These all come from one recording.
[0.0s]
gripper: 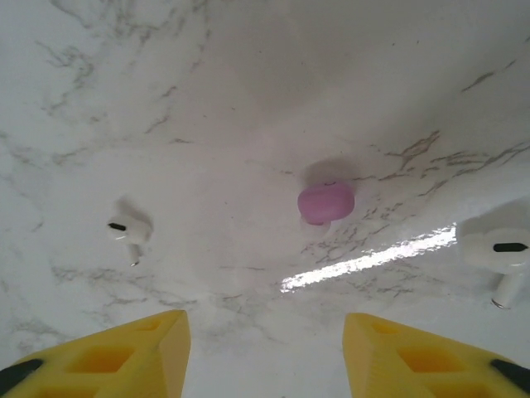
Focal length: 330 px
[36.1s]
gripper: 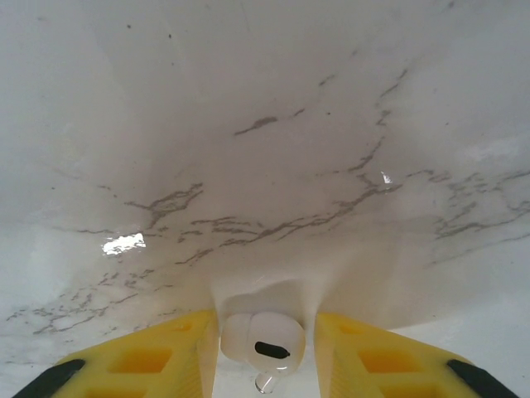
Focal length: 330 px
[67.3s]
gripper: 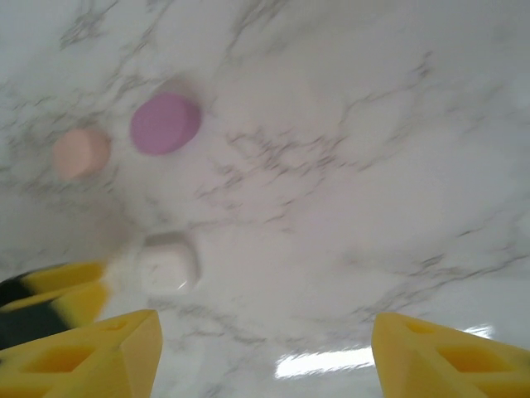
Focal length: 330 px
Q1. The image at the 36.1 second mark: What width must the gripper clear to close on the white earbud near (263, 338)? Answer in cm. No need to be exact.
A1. 2cm or so.

